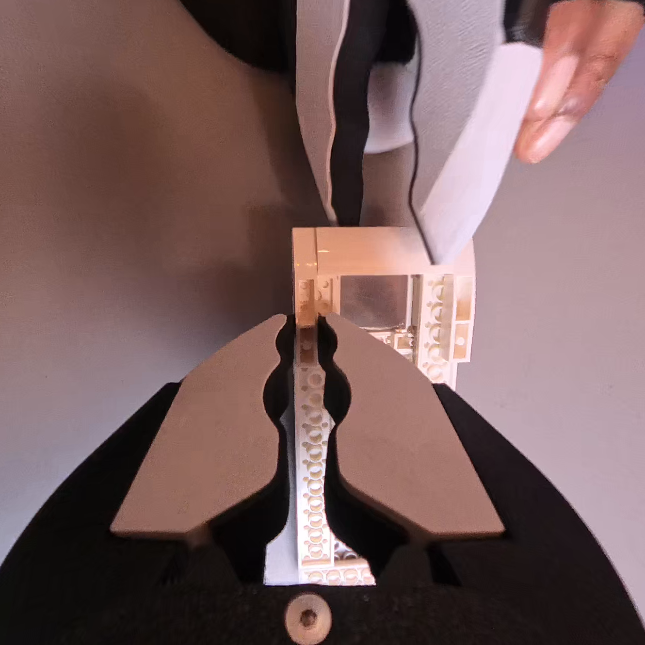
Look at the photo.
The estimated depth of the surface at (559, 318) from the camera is 8.2 inches.
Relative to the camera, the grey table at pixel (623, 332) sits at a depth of 8.4 inches.
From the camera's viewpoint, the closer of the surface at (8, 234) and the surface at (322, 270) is the surface at (322, 270).
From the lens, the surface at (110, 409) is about 6.8 inches away.
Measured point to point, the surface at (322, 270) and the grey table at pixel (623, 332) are 7.0 inches apart.
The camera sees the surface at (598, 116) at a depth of 8.7 inches.
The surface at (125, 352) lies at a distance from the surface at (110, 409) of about 1.0 inches.
